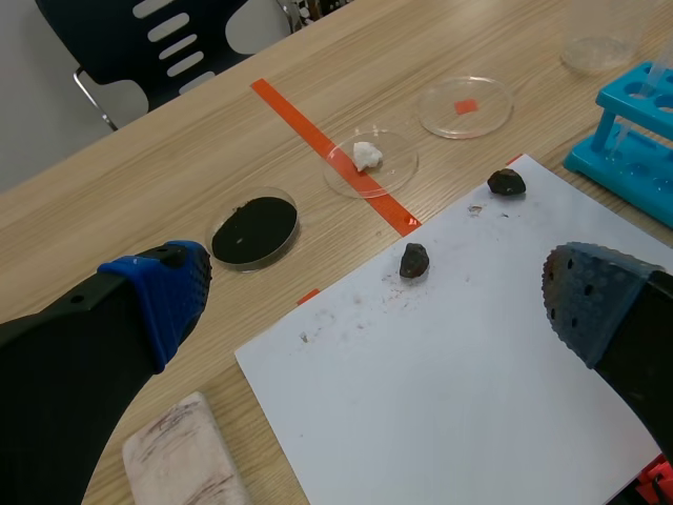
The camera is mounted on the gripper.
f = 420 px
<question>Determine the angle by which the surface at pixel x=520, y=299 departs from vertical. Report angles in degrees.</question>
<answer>90</answer>
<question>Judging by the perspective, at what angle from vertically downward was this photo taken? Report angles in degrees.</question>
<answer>37</answer>
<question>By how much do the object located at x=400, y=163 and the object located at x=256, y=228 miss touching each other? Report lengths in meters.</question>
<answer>0.04</answer>
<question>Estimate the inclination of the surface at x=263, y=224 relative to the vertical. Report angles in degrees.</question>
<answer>88</answer>
